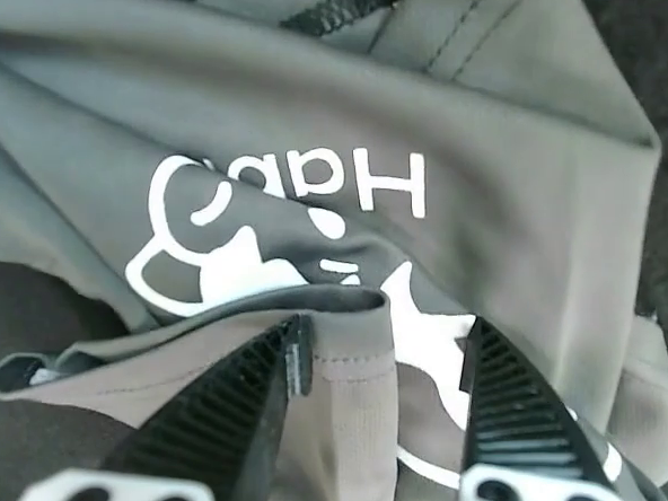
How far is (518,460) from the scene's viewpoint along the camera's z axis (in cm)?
8.3

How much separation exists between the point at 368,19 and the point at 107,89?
6.8cm

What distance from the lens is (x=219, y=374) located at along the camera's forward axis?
107 mm

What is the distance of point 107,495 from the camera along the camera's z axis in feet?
0.24

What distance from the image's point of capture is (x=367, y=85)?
114 millimetres

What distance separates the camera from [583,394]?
0.452 feet

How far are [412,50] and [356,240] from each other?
4.9cm

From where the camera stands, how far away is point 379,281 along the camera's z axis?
13.2 centimetres

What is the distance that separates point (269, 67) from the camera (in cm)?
11.6

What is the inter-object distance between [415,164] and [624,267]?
0.05m

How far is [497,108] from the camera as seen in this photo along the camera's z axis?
0.367 feet

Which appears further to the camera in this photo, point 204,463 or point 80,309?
point 80,309

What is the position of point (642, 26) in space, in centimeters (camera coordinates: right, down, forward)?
(7.5, -5.5, 12.6)

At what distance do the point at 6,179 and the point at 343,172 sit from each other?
8.9 centimetres

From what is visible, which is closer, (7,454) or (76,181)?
(76,181)

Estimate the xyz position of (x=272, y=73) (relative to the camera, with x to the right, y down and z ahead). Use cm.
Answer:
(-1.4, -4.0, 11.7)

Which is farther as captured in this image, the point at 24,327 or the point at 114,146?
the point at 24,327
